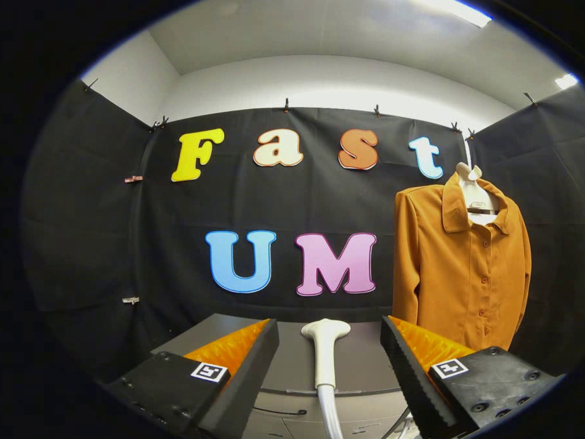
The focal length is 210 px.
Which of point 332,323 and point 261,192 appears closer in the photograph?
point 332,323

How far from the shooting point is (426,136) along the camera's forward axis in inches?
40.52

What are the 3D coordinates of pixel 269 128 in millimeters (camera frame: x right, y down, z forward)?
(-135, -538, 1014)

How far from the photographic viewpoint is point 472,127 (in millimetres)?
1043

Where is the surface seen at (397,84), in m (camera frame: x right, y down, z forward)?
(0.685, -1.152, 1.102)

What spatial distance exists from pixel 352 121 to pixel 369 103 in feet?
0.82

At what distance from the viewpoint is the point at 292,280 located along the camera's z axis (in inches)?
35.70

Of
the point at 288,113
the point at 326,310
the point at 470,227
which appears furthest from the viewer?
the point at 288,113

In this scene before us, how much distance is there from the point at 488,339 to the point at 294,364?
47.9 cm

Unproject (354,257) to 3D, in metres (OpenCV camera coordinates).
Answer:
(0.273, 0.195, 0.908)

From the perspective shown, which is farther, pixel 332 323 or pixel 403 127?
pixel 403 127

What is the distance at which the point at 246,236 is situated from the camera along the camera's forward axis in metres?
0.94

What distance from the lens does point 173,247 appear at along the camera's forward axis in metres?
0.93

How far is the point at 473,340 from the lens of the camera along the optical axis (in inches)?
10.97

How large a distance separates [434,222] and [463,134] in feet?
4.42

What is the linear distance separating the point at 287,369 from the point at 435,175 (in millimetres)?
1223

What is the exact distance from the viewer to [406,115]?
106.5 cm

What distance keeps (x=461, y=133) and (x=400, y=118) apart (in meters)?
0.54

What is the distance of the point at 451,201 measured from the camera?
376 millimetres

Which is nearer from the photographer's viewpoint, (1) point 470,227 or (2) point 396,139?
(1) point 470,227

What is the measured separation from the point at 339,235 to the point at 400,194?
516 millimetres

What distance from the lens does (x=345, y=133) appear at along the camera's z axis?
101.8 centimetres

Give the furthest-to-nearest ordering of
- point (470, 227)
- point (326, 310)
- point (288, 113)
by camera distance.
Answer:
point (288, 113)
point (326, 310)
point (470, 227)
